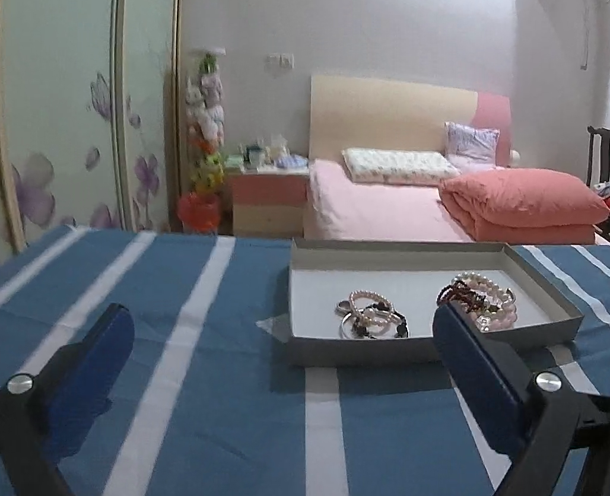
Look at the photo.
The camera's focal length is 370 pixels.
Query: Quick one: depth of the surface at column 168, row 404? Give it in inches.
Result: 10.2 inches
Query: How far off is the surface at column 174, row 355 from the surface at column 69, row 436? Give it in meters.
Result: 0.264 meters
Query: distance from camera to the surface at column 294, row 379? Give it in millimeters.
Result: 299 millimeters
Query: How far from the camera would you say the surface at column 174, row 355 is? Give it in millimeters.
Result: 312 millimeters
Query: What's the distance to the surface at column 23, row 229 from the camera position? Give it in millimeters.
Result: 836 millimeters
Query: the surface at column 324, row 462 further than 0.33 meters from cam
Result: no
